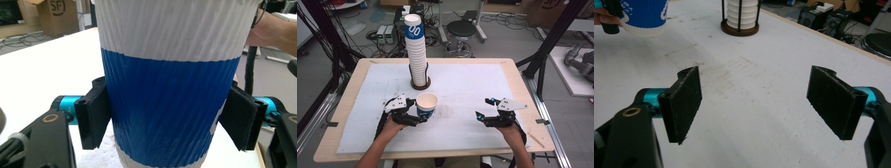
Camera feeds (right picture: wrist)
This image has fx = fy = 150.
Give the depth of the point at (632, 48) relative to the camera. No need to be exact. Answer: 33 centimetres or so.
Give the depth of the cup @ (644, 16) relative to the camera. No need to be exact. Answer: 20 centimetres or so.
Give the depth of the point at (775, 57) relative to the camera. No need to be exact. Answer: 33 centimetres or so.
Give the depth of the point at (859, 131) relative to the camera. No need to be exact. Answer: 21 centimetres or so.
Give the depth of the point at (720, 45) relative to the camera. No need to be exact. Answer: 36 centimetres or so.
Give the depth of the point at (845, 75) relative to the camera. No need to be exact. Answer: 30 centimetres or so.
